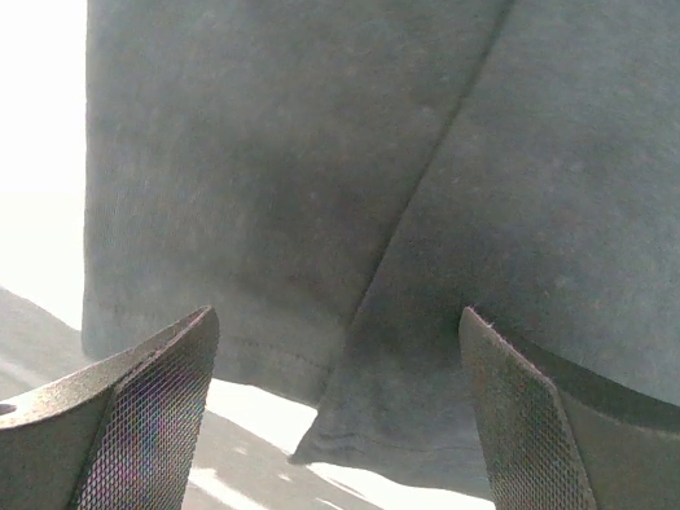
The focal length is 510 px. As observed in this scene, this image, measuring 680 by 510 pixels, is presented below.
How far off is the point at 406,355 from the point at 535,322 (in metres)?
0.04

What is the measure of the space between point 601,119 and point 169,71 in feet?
0.37

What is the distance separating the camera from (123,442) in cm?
8.8

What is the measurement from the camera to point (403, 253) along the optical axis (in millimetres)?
144

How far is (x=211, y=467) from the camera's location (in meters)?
0.24

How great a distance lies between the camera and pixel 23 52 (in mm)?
156

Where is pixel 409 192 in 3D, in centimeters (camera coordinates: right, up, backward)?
(1.9, 1.7, -13.6)

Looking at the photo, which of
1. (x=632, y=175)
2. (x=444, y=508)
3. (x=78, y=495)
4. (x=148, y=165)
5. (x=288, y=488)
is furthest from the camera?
(x=288, y=488)

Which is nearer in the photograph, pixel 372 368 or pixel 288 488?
pixel 372 368

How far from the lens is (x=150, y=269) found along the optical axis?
0.18 metres

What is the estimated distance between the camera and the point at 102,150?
16.5 cm

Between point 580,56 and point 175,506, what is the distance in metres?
0.14

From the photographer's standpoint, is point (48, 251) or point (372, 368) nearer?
point (372, 368)

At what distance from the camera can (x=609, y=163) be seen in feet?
0.39

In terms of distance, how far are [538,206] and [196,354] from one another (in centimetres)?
9.4

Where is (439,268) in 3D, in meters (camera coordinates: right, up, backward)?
(0.028, -0.004, -0.142)

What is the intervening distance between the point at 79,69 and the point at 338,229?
0.09 meters

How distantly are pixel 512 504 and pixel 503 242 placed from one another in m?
0.06

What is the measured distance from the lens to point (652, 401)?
81 millimetres

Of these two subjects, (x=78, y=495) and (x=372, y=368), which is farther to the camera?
(x=372, y=368)

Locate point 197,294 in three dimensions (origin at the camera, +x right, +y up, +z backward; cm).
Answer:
(-4.9, -1.4, -17.6)

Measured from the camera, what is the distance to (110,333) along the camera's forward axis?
20.2 cm

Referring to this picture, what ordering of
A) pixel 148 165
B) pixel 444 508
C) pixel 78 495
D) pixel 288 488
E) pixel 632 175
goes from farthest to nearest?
pixel 288 488, pixel 444 508, pixel 148 165, pixel 632 175, pixel 78 495
